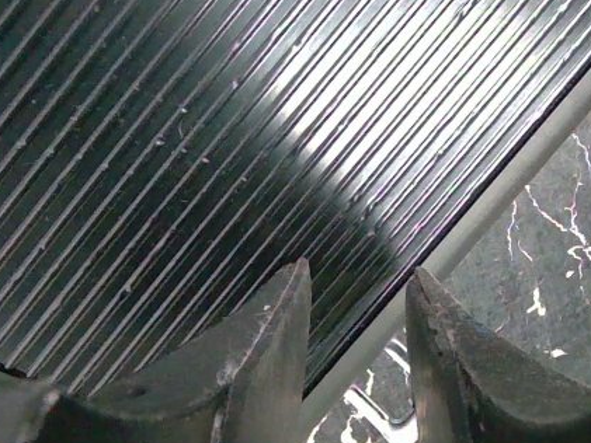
What's the distance from my viewpoint to the spot at (7, 411)? A rough figure will do. Reply in plain English.
Answer:
The distance from the camera to the spot at (7, 411) is 4 centimetres.
Estimate, in the real 3D scene, the distance from the spot at (395, 111) to the spot at (110, 170). A rough figure will do. Reply in plain English.
Answer:
The actual distance between the spot at (395, 111) and the spot at (110, 170) is close to 6 centimetres.
Is the spot at (395, 111) in excess of 8 centimetres from the lens? Yes or no?
Answer:
yes
